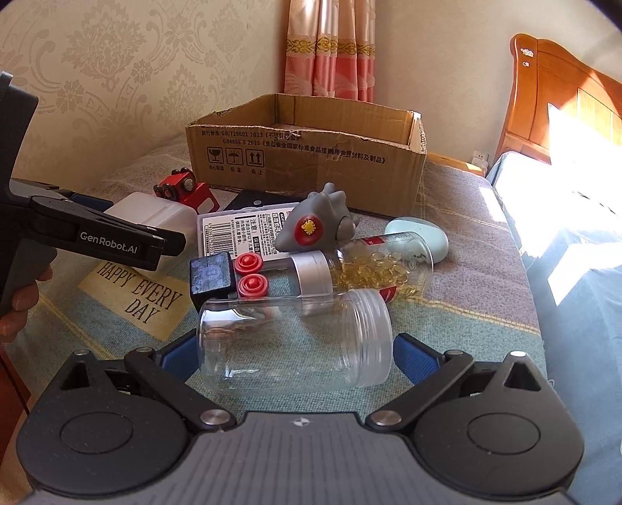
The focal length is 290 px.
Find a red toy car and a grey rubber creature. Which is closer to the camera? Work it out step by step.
Red toy car: at (180, 186), depth ≈ 22.6 cm
Grey rubber creature: at (320, 222), depth ≈ 18.2 cm
Compare the depths: 18.2 < 22.6
Answer: grey rubber creature
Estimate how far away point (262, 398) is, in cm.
14.8
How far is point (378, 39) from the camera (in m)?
1.020
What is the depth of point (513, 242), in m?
0.266
